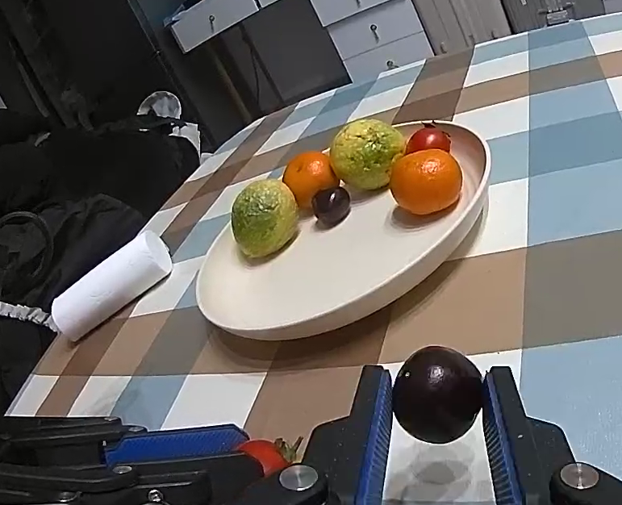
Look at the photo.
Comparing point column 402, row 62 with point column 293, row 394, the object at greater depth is point column 402, row 62.
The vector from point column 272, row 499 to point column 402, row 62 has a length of 2328 millimetres.
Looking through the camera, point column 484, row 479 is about 167 millimetres away.
